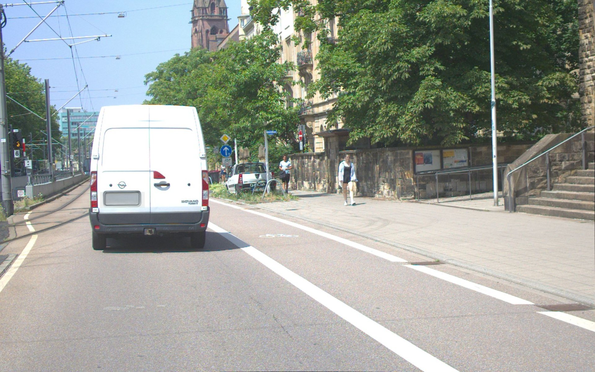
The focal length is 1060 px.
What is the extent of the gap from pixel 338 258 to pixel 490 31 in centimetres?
1911

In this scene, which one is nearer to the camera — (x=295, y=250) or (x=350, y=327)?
(x=350, y=327)

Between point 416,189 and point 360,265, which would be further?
point 416,189

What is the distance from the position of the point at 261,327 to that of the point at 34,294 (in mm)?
3576

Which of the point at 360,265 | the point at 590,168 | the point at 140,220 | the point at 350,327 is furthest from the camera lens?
the point at 590,168

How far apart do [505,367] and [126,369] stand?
2802 millimetres

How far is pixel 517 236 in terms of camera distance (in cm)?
1840

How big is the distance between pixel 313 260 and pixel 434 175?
19.1 m

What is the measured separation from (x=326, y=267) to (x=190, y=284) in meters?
2.40

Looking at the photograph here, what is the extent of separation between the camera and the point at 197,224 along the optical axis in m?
17.5

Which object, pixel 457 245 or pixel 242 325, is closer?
pixel 242 325

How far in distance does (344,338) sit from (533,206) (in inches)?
662

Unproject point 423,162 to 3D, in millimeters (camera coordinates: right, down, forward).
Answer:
(4127, -640, 34311)

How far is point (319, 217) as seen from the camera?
2690 centimetres

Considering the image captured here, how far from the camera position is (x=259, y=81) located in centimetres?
4134

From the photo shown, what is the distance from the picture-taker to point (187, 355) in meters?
8.36

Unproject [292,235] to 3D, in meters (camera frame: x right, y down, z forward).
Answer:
(-0.05, 1.02, 20.69)

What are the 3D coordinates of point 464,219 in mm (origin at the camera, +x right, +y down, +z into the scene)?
(3662, 789, 23001)

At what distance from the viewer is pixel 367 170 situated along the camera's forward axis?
1588 inches

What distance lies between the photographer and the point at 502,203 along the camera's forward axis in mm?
27820

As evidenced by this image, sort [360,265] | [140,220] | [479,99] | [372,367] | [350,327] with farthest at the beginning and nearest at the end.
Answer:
[479,99] > [140,220] > [360,265] > [350,327] > [372,367]

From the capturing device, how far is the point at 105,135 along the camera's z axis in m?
17.4

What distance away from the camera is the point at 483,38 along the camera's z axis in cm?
3447
